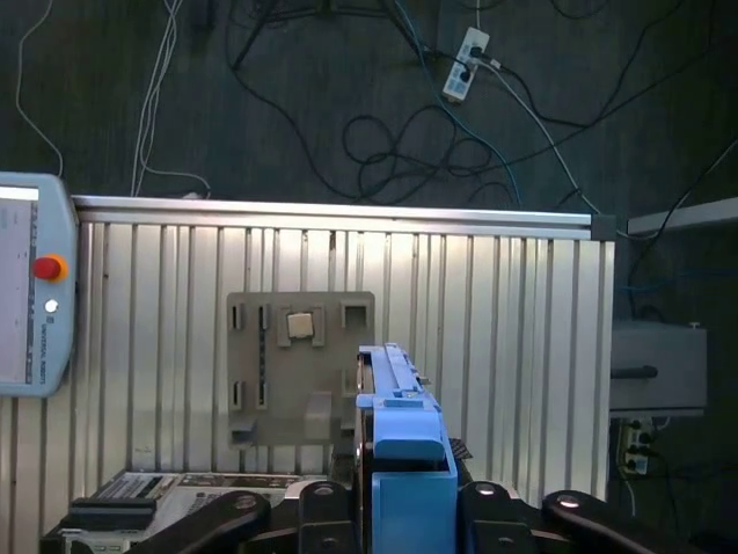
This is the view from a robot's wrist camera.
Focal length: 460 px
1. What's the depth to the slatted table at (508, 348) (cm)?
~67.0 centimeters
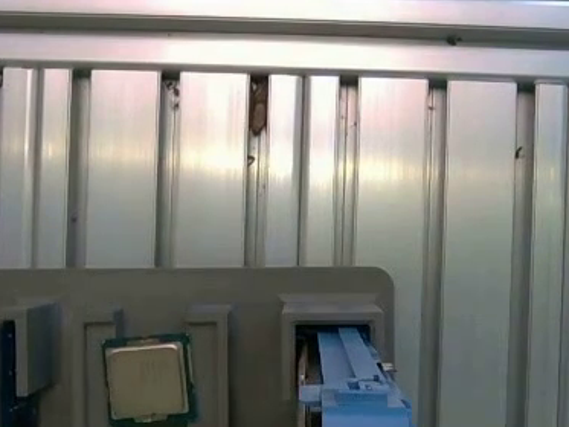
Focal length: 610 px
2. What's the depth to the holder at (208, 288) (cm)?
~26.2 centimeters
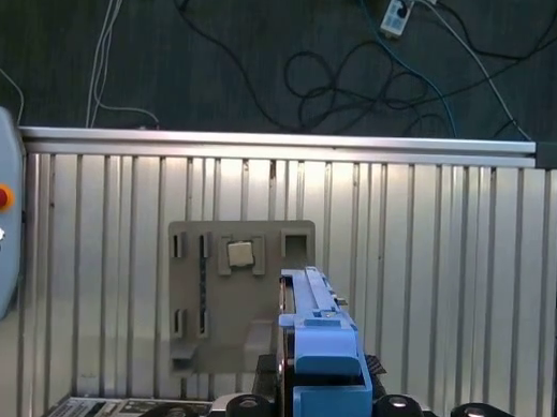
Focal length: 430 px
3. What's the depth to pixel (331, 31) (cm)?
~144.9 centimeters
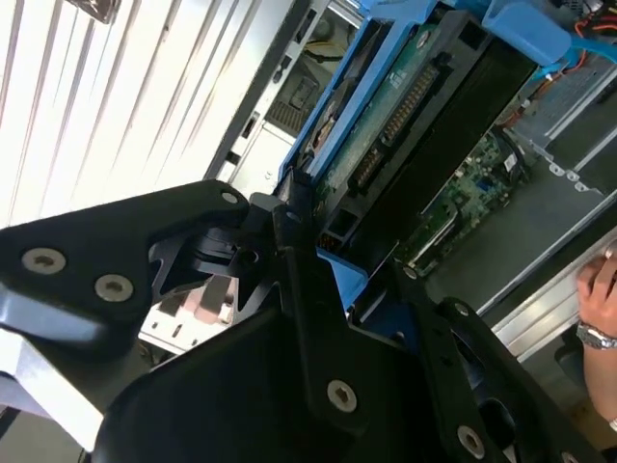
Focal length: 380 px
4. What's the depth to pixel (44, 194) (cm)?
~57.5 centimeters
